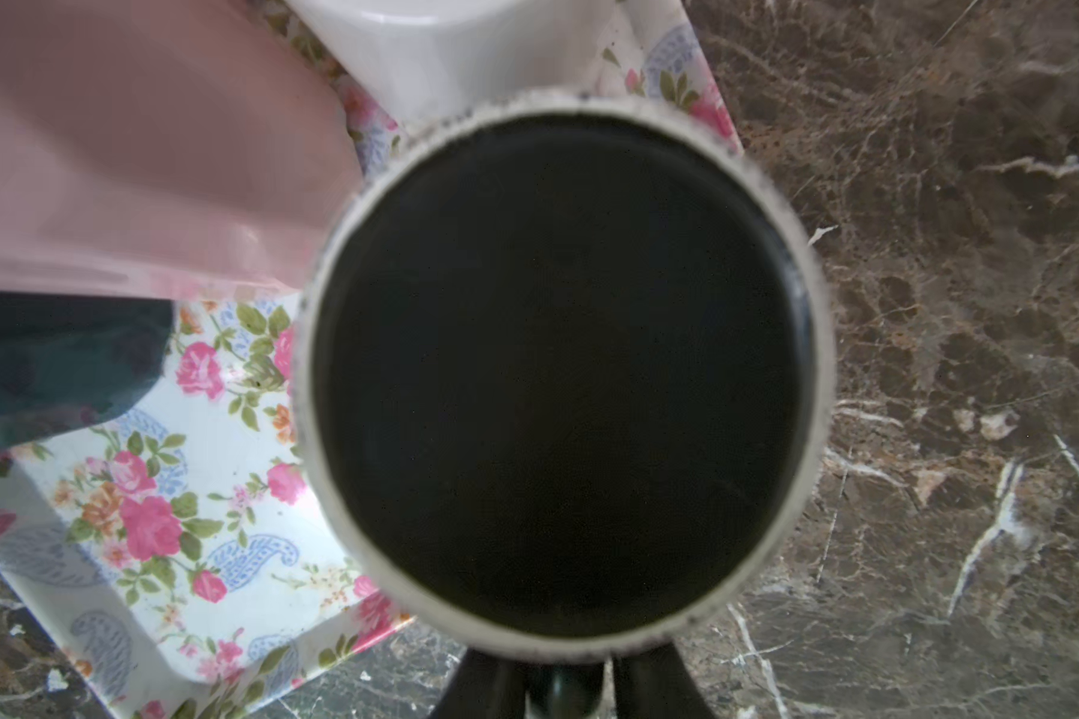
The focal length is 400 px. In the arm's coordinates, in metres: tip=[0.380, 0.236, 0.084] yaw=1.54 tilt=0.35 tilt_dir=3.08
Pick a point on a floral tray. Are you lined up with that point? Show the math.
Floral tray: pixel (178, 567)
Where the gripper would land: (568, 585)
Gap right in the picture ≈ -0.156 m
Gap up in the picture ≈ -0.037 m, ignoring height (the point only appears above the landing spot because of the viewpoint)
Picture right, in the arm's axes = (cos(yaw), sin(yaw)) = (cos(1.54), sin(1.54)) = (0.031, 1.000)
Picture up, in the arm's axes = (-sin(yaw), cos(yaw)) = (-1.000, 0.031)
Move = gap right × picture right + gap up × picture up = -0.156 × (0.031, 1.000) + (-0.037) × (-1.000, 0.031) = (0.032, -0.157) m
Target = tip + move = (0.380, 0.236) + (0.032, -0.157) = (0.412, 0.079) m
Length of the move = √(0.032² + (-0.157)²) = 0.160 m
Lined up (within 0.02 m)? 0.160 ≥ 0.02, so no
